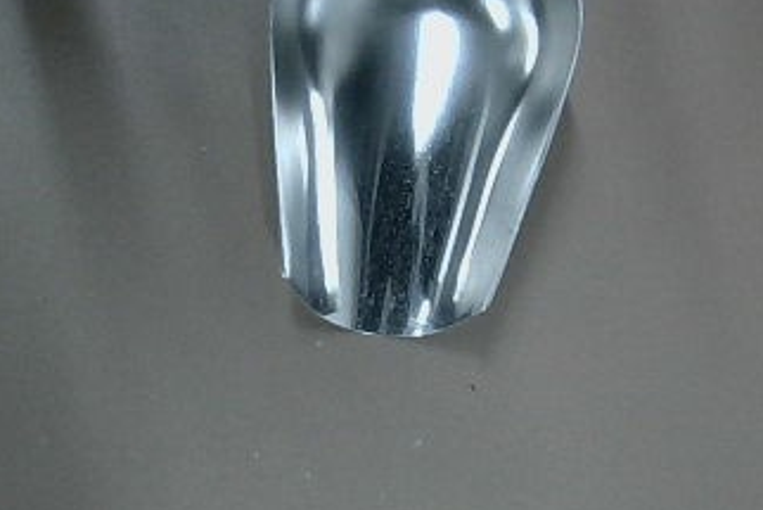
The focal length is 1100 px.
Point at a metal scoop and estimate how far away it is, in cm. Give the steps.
Pixel: (427, 105)
Opposite edges: (271, 61), (576, 61)
Size in pixels = 576 − 271 = 305 px
Actual size ≈ 9.9 cm
Distance from the camera = focal length × actual size ÷ size in pixels = 1100 × 9.9 ÷ 305 = 35.7 cm
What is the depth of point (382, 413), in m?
0.38
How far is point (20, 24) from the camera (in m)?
0.38
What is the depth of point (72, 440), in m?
0.37
